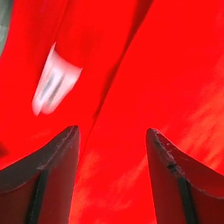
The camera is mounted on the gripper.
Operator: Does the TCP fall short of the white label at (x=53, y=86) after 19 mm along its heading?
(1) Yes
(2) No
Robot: (2)
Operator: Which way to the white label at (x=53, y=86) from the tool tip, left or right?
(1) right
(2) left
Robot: (2)
